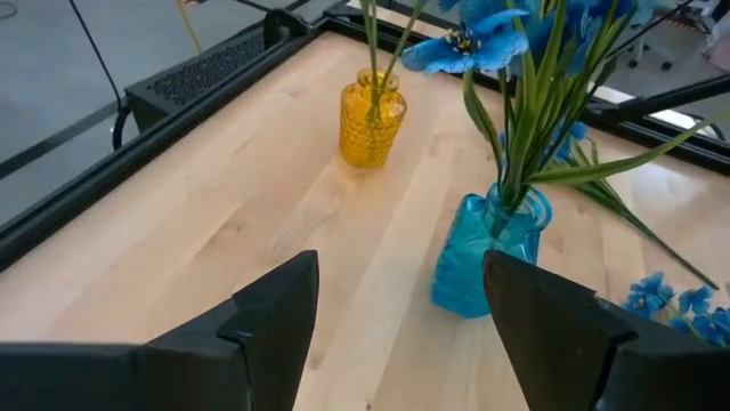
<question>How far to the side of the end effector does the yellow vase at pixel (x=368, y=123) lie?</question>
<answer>Left 1.0 cm.</answer>
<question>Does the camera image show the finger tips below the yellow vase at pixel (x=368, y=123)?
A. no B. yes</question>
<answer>B.</answer>
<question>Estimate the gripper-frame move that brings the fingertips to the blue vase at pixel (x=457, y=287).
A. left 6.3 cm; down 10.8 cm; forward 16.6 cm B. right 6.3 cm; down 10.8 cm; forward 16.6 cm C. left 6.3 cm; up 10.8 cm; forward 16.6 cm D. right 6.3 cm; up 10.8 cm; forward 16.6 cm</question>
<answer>B.</answer>
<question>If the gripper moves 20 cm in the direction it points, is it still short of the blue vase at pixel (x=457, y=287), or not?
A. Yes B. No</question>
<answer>B.</answer>
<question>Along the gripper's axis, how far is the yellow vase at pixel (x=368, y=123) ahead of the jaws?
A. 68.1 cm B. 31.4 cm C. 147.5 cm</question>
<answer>B.</answer>
